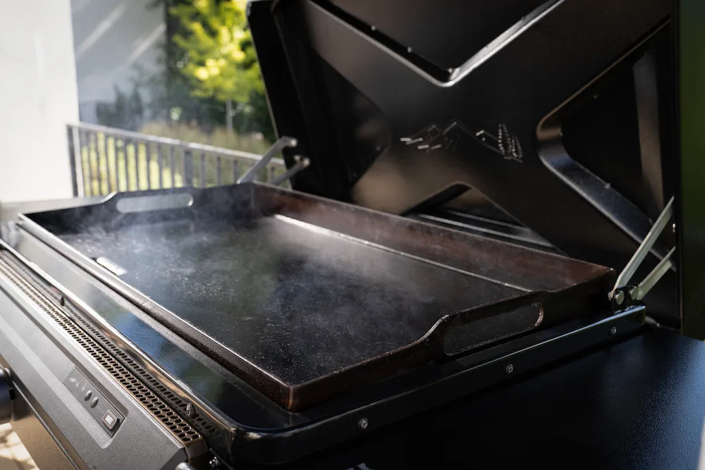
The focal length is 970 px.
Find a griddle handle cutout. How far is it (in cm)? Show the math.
Position in the image: (485, 315)
Opposite edges: (428, 344), (544, 302)
Size in the image = √((544 - 428)² + (344 - 302)²) = 123 px
Physical size ≈ 13.3 cm
Depth = focal length × physical size / size in the image = 970 × 13.3 / 123 = 104.9 cm
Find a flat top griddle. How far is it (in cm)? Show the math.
Position in the image: (314, 285)
Opposite edges: (22, 222), (602, 298)
Size in the image = √((602 - 22)² + (298 - 222)²) = 585 px
Physical size ≈ 78.5 cm
Depth = focal length × physical size / size in the image = 970 × 78.5 / 585 = 130.2 cm
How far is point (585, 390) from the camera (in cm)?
104.6
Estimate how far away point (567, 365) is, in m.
1.098
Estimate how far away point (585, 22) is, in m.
1.182
